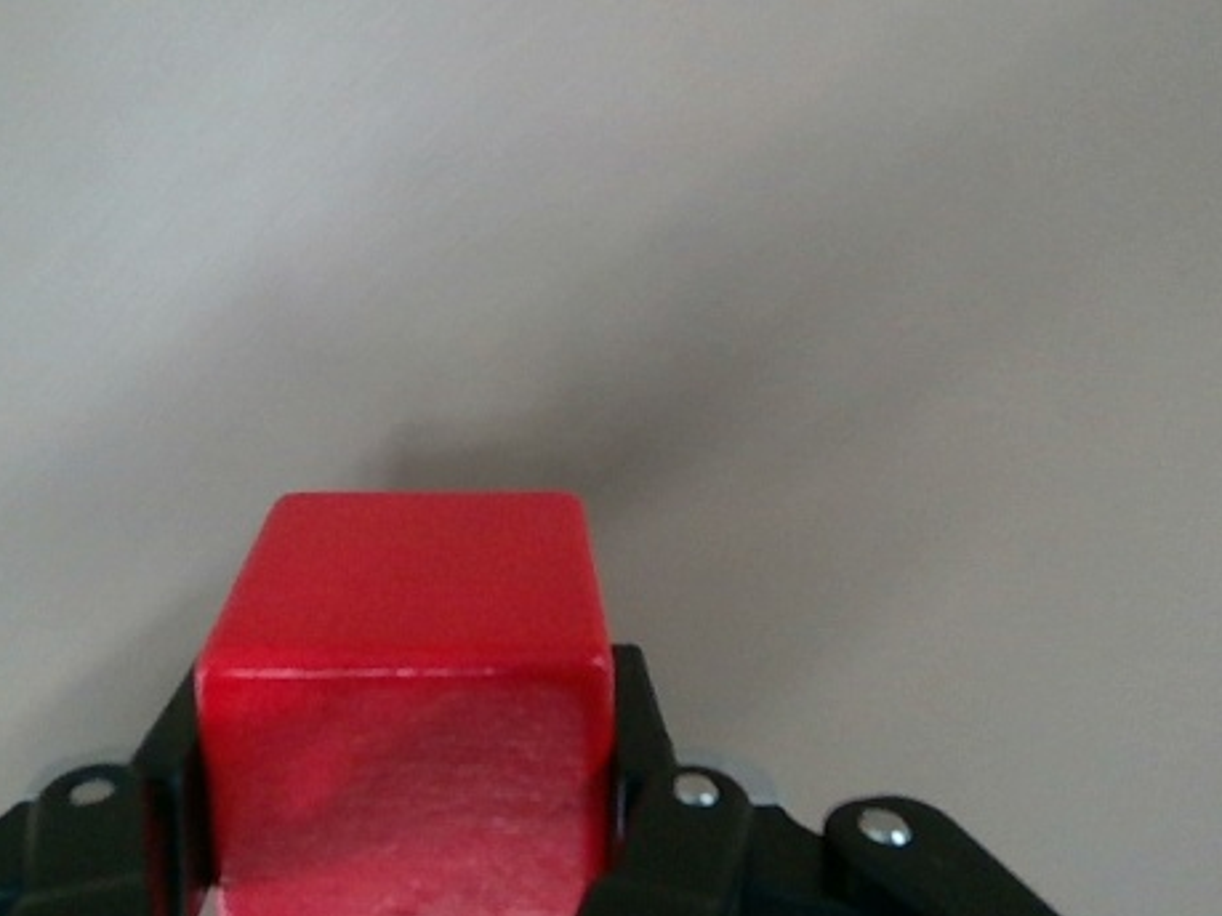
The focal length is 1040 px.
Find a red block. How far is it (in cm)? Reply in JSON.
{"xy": [408, 656], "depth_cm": 11.9}
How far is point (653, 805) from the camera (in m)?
0.11
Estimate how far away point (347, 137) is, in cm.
21.6
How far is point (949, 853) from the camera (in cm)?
10.2
